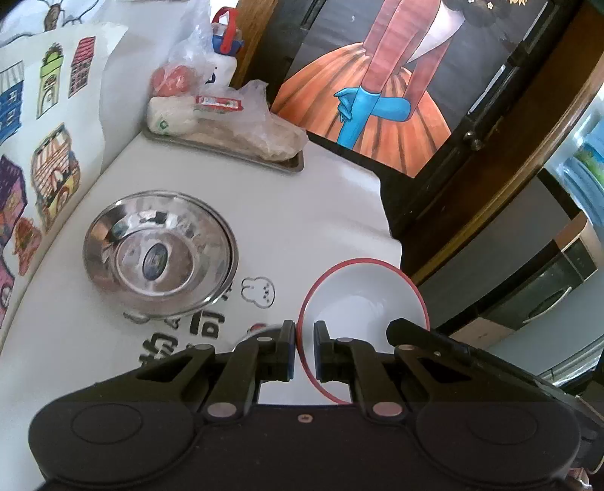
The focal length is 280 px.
Which is more close to camera, the metal tray at [226, 151] or the small bunny drawing at [258, 291]?
A. the metal tray B. the small bunny drawing
Answer: B
Grasp planning: width of the small bunny drawing at [258, 291]?
A. 24mm B. 40mm
Answer: B
Which sits further from the lens, the white bowl at [364, 298] or the bottle at [223, 59]?
A. the white bowl B. the bottle
Answer: B
Now find how far the metal tray at [226, 151] is from the white bowl at [364, 298].
A. 718mm B. 374mm
Answer: B
Find the distance between the steel bowl at [160, 253] and the camera.
A. 282mm B. 181mm
Answer: A
